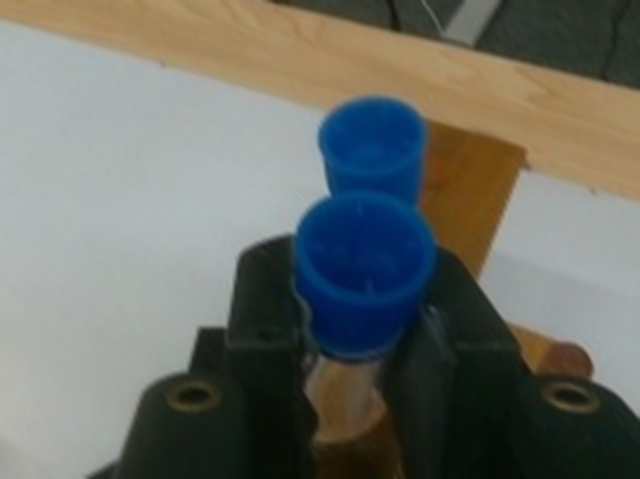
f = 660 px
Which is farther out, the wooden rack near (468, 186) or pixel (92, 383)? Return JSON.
{"value": "pixel (92, 383)"}

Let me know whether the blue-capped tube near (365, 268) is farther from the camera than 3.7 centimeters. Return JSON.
{"value": true}

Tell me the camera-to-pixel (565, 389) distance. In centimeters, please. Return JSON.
{"value_cm": 7.4}

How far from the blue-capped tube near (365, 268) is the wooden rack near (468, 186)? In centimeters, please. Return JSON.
{"value_cm": 6.7}

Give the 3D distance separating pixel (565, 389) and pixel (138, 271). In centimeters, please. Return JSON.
{"value_cm": 19.0}

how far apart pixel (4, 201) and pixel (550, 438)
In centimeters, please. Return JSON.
{"value_cm": 25.0}

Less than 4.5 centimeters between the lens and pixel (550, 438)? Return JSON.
{"value": false}

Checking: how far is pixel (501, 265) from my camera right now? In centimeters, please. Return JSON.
{"value_cm": 24.1}

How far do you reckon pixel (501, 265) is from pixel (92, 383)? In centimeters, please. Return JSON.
{"value_cm": 14.8}

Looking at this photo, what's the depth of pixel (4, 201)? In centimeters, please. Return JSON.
{"value_cm": 26.1}

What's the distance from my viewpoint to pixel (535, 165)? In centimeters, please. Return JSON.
{"value_cm": 30.2}

